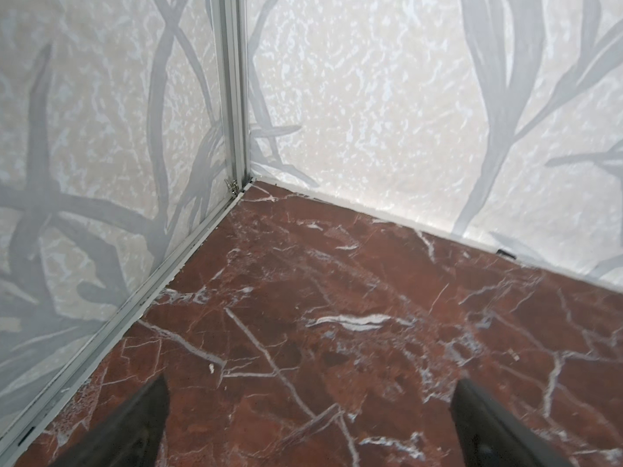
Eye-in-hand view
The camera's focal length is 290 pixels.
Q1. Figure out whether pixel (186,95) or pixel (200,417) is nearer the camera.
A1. Pixel (200,417)

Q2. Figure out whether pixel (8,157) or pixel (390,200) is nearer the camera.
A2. Pixel (8,157)

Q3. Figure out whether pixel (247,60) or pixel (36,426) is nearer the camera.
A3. Pixel (36,426)

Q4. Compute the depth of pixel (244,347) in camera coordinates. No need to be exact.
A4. 12 inches

